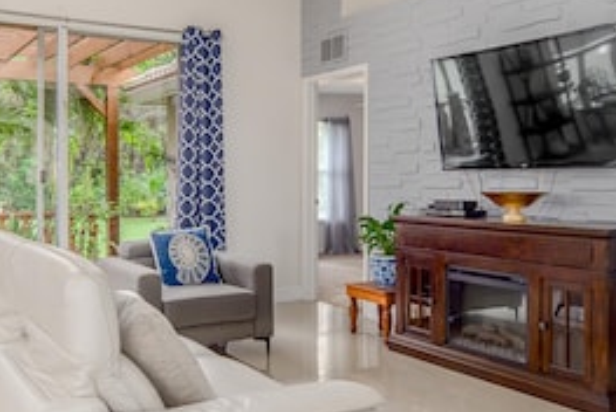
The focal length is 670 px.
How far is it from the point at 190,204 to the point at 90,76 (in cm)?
137

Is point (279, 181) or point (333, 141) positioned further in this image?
point (333, 141)

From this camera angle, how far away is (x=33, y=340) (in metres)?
2.01

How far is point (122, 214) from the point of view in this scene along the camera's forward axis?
18.4 feet

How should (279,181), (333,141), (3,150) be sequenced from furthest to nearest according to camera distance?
(333,141) → (279,181) → (3,150)

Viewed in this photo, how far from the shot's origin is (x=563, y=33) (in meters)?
4.07

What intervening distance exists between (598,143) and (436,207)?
1046mm

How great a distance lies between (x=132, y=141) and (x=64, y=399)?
417 centimetres

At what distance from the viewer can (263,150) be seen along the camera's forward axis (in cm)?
613

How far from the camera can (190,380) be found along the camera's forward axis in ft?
5.99

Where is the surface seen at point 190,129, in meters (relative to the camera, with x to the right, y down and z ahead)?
(-1.04, -0.66, 5.63)

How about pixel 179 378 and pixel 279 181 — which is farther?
pixel 279 181

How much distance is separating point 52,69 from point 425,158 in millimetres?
2964

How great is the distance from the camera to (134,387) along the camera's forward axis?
1.69 meters

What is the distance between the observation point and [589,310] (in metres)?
3.52

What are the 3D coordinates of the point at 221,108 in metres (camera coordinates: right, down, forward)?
(-0.79, -0.86, 5.75)

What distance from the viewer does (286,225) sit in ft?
20.6

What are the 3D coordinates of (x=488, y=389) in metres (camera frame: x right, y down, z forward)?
(0.96, 1.01, 3.88)

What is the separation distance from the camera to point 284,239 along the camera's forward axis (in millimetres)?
6279

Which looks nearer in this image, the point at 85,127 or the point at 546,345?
the point at 546,345

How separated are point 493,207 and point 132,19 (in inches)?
125

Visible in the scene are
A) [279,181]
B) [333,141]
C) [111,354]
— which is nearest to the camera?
[111,354]

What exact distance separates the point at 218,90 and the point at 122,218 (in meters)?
1.39
